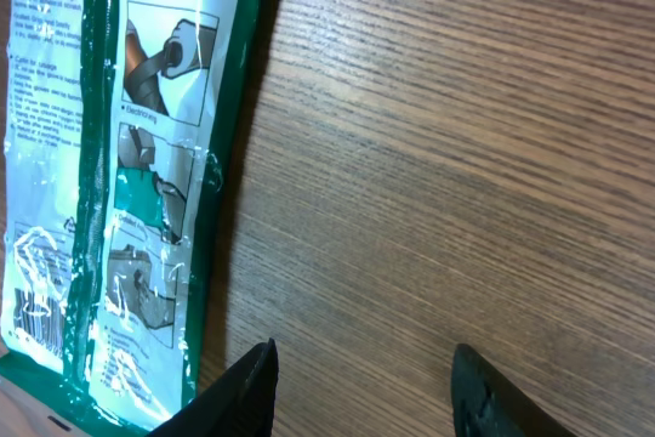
With respect to the fingers, the packet is located on the left.
The axial distance from the jaws to the packet is 8.5 cm.
